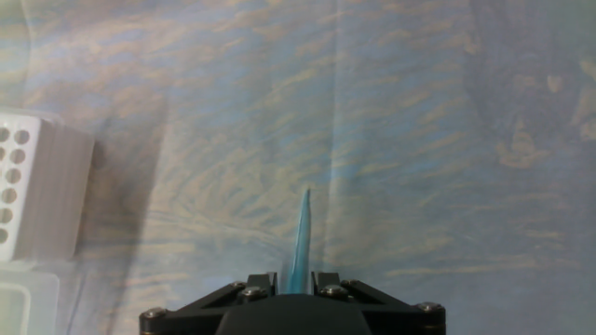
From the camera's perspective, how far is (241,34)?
0.948 feet

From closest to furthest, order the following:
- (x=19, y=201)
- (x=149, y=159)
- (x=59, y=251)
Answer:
(x=19, y=201), (x=59, y=251), (x=149, y=159)

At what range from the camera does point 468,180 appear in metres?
0.28

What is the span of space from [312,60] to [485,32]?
0.403 ft

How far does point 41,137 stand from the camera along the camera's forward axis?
0.726 feet

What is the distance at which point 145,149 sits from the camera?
0.903ft

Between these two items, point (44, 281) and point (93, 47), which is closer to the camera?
point (44, 281)

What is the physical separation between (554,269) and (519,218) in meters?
0.04

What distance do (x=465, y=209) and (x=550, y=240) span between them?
5.8 centimetres

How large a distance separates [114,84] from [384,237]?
0.20m

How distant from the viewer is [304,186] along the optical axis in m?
0.28

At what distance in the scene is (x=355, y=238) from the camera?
10.65 inches

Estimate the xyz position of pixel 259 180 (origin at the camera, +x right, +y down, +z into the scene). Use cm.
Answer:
(-2.7, 1.1, 27.4)

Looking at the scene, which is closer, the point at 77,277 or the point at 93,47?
the point at 77,277

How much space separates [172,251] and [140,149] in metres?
0.07

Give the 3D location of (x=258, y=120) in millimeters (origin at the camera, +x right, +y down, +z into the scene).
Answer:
(-28, -29, 280)

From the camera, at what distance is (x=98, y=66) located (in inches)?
11.12

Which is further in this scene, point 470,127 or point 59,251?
point 470,127

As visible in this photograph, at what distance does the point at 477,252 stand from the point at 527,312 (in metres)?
0.05

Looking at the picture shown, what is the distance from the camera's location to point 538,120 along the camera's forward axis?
0.937 feet

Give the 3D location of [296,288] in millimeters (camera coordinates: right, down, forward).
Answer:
(-3, 78, 263)

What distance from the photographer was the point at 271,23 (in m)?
0.29

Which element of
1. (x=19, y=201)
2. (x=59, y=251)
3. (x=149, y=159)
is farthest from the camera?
(x=149, y=159)
